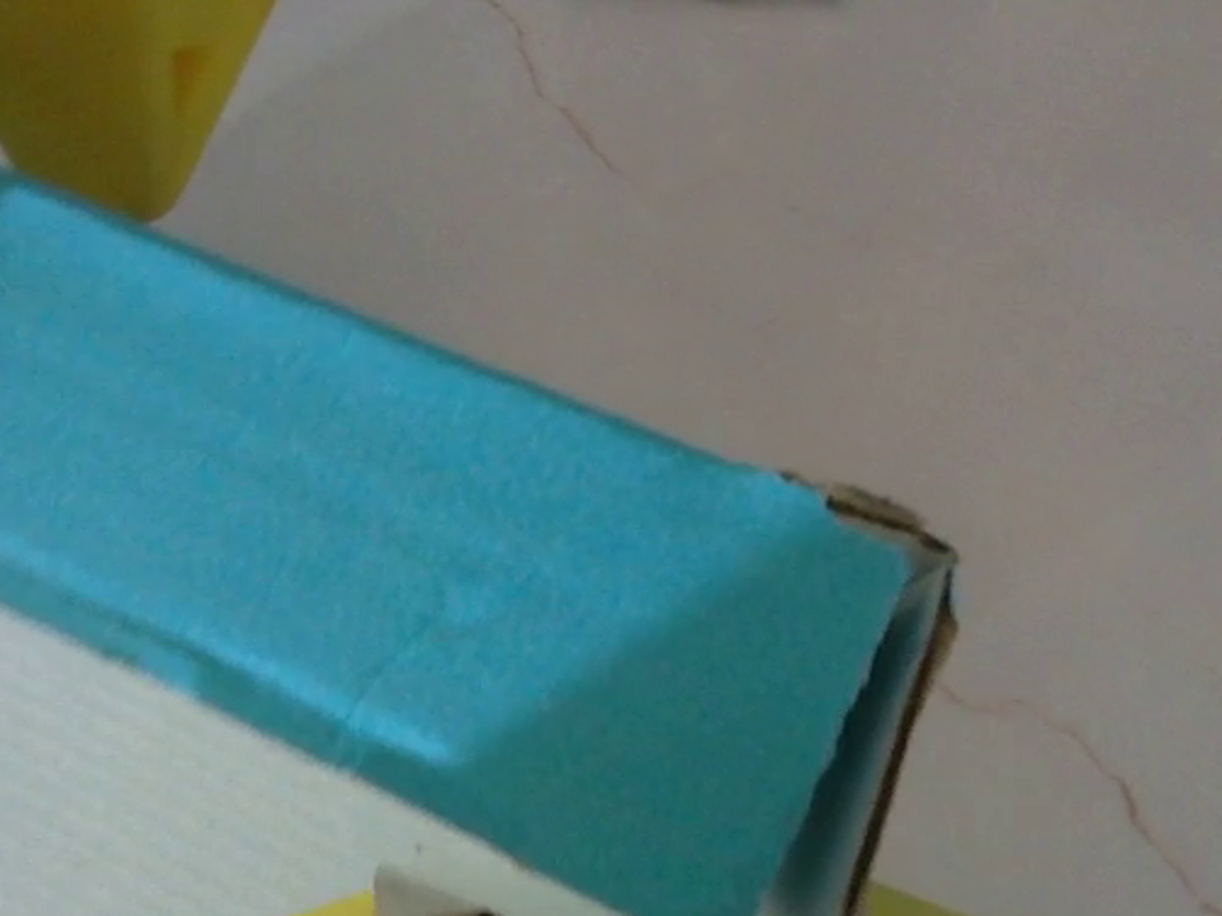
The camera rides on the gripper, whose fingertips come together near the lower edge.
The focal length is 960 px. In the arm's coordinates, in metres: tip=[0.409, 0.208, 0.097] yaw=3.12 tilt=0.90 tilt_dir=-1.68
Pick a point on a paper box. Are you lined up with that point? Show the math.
Paper box: at (611, 666)
Where the gripper would land if lowered vertically: (633, 905)
Gap right in the picture ≈ -0.006 m
Gap up in the picture ≈ 0.009 m
Picture right, in the arm's axes = (cos(yaw), sin(yaw)) = (cos(3.12), sin(3.12)) = (-1.000, 0.022)
Picture up, in the arm's axes = (-sin(yaw), cos(yaw)) = (-0.022, -1.000)
Move = gap right * picture right + gap up * picture up = -0.006 * (-1.000, 0.022) + 0.009 * (-0.022, -1.000) = (0.006, -0.009) m
Target = tip + move = (0.409, 0.208) + (0.006, -0.009) = (0.415, 0.199) m
Length of the move = sqrt(0.006^2 + (-0.009)^2) = 0.011 m
Lined up (within 0.02 m)? 0.011 < 0.02, so yes
